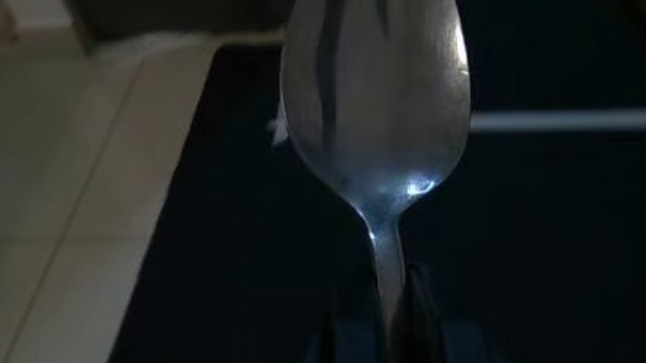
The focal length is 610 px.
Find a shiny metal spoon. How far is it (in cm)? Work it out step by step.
Pixel: (375, 78)
Endpoints: (298, 151), (468, 122)
Apparent span = sqrt((468 - 298)**2 + (151 - 122)**2) = 172 px
Real span ~ 3.6 cm
Depth = focal length * real span / apparent span = 610 * 3.6 / 172 = 12.8 cm
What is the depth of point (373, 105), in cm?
12.0
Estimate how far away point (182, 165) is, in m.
1.109
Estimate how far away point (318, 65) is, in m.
0.123
